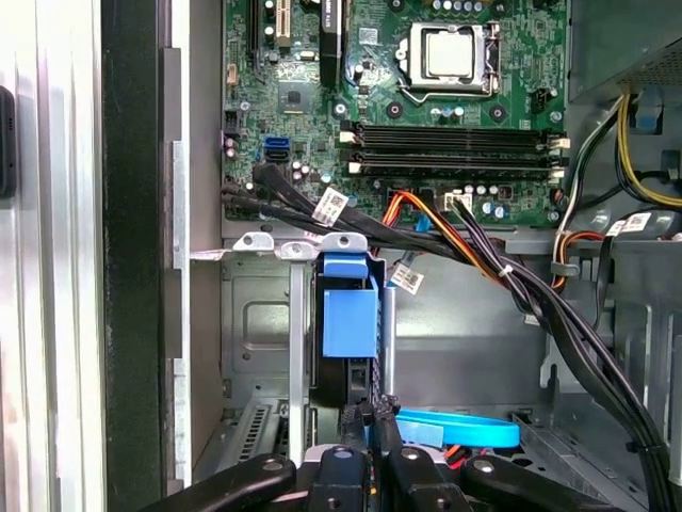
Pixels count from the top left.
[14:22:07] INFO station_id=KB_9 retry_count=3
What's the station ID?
The station ID is KB_9.
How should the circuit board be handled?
By its edges, avoiding static
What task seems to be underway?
Taking apart or servicing a desktop computer
Tell me the distance from the camera to the spot located at 348,319. Give it in metres. Leave out the unit.
0.162
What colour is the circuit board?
Green
